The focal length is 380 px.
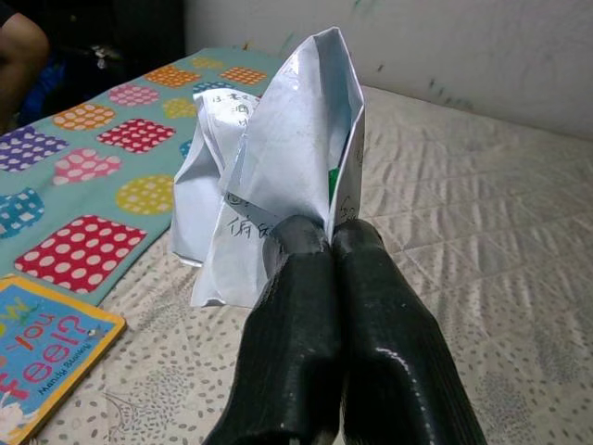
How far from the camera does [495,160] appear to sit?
3.305 ft

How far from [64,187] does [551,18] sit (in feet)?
4.50

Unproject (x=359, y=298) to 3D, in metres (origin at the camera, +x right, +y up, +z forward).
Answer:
(0.011, -0.014, 0.067)

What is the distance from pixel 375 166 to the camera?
0.89 metres

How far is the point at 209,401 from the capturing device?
419 mm

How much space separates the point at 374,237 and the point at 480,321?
21.73 inches

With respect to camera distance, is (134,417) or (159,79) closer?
(134,417)

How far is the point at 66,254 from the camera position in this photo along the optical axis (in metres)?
0.56

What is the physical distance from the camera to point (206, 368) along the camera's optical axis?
0.45m

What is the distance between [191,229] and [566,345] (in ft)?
2.03

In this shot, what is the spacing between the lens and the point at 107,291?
519 mm

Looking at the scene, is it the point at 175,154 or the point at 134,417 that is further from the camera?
the point at 175,154

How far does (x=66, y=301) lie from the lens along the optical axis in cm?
48.9

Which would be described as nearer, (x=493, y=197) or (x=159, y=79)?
(x=493, y=197)

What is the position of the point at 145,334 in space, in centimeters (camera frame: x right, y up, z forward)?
(-19.3, -14.4, 47.5)

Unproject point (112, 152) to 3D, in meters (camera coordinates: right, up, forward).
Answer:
(-0.394, 0.145, 0.799)

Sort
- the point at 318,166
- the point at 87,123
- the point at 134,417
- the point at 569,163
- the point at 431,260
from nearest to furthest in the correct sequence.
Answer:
the point at 318,166 < the point at 134,417 < the point at 431,260 < the point at 87,123 < the point at 569,163

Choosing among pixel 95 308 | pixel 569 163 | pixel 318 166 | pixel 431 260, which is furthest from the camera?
pixel 569 163

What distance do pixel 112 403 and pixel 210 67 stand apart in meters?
1.10

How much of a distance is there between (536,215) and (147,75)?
1102 millimetres

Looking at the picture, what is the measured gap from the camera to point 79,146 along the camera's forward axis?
0.80 metres

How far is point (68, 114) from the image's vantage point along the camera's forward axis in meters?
0.90

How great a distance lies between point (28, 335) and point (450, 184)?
83.1 centimetres
